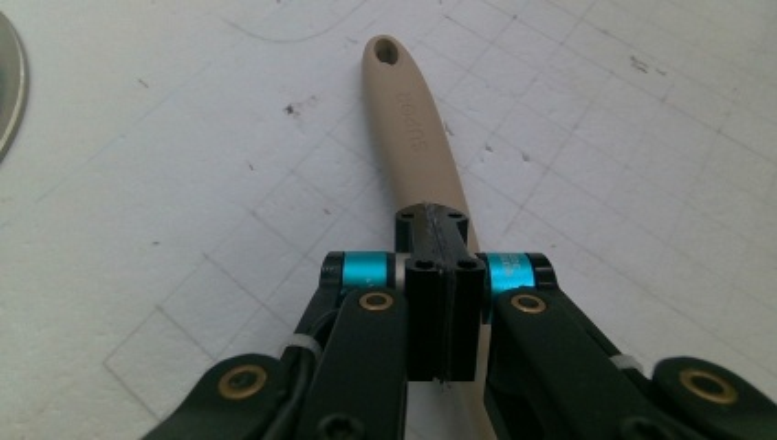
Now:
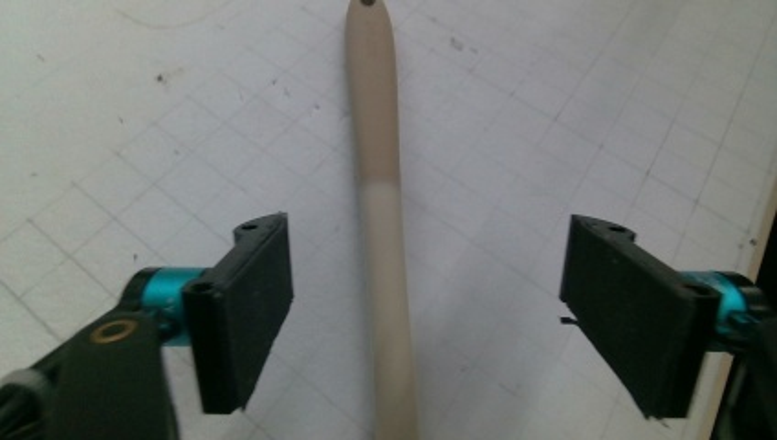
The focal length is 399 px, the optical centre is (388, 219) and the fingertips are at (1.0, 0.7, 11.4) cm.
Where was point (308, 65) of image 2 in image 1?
[469, 92]
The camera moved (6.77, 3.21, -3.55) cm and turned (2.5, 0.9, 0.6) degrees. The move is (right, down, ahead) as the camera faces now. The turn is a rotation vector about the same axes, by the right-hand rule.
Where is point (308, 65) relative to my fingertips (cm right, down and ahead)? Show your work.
Same point in image 1: (469, 92)
Lens distortion: small
Without the rotation = (469, 92) rotated by (-2.5, -0.9, -0.6) degrees = (460, 110)
Shift in x = 460 - 308 = 152 px
Pixels from centre = 460 - 388 = 72 px
Depth = (focal length × move right - pixels from centre × move ahead) / shift = (399 × 6.77 - 72 × (-3.55)) / 152 = (2701.23 - (-255.6)) / 152 = 2956.83 / 152 = 19.5 cm
Right of the camera = (x - centre x) × depth / focal length = (308 - 388) × 19.5 / 399 = -3.9 cm
Down from the camera = (y - centre y) × depth / focal length = (65 - 219) × 19.5 / 399 = -7.5 cm
From the fingertips = (right, down, depth) - fingertips = (-3.9, -7.5, 19.5) - (1.0, 0.7, 11.4) = (-4.9, -8.2, 8.1) cm
Is that point where the fingertips would close? no
